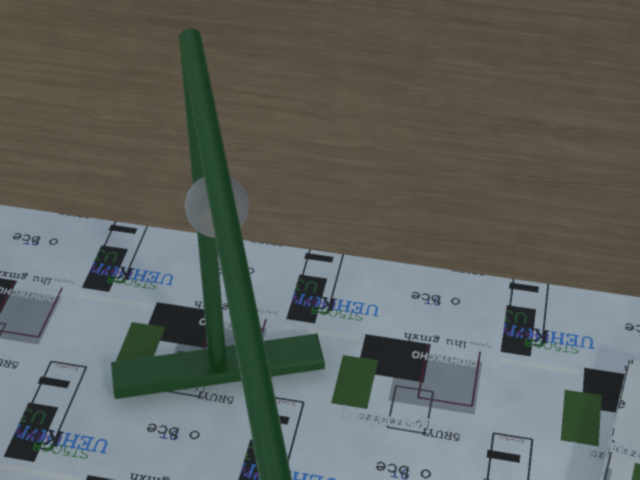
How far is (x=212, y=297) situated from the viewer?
2.968ft

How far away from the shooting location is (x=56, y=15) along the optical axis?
251.9 cm

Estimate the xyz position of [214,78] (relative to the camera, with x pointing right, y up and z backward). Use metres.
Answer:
(-0.197, 0.302, -2.374)

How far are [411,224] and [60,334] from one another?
1156 millimetres

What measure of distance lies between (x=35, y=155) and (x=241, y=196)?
1.61 m

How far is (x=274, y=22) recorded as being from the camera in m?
2.50

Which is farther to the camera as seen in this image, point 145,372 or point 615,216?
point 615,216

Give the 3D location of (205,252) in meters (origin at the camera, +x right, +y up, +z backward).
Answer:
(-0.079, -0.009, -0.873)

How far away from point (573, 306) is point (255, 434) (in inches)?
20.93

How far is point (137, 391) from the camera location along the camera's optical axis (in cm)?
94.8

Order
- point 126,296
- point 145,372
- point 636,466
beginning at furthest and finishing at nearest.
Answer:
point 126,296 > point 145,372 > point 636,466

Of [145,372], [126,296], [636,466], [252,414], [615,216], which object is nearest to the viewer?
[252,414]

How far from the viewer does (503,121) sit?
89.96 inches

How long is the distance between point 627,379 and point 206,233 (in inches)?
15.62

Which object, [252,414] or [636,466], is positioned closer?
[252,414]

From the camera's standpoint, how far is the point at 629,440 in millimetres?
894

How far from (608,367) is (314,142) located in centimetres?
131.7

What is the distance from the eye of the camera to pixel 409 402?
95.0cm

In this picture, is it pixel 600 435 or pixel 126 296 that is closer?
pixel 600 435

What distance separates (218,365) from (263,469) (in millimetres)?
432

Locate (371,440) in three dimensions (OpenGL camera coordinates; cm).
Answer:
(3.8, -14.6, -92.5)

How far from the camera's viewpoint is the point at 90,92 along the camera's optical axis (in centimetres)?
234.3

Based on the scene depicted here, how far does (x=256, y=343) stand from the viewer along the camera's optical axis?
0.58 metres
